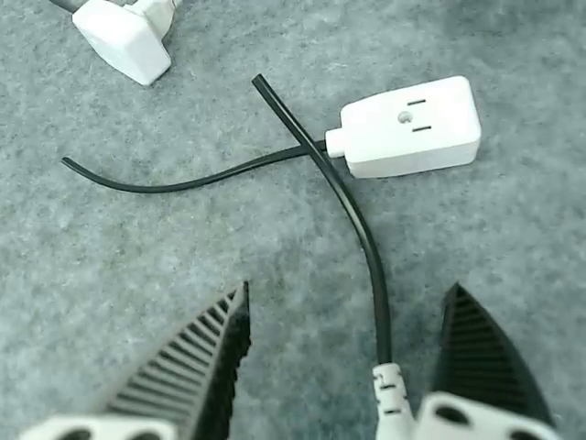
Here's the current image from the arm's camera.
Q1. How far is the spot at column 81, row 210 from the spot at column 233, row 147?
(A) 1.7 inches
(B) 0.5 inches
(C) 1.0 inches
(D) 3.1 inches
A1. D

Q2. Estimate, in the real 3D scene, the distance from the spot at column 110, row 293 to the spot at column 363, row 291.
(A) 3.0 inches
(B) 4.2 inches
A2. B

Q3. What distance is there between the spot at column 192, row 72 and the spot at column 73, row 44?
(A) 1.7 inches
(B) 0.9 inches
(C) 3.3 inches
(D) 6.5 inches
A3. C

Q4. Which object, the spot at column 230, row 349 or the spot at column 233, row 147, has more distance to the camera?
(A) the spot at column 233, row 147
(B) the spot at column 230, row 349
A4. A

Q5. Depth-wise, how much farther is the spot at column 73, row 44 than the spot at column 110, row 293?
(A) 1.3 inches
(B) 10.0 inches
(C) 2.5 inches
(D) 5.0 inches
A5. C

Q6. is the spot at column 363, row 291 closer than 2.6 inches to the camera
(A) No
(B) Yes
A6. A

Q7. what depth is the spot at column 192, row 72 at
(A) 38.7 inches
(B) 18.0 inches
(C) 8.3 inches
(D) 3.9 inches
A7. C

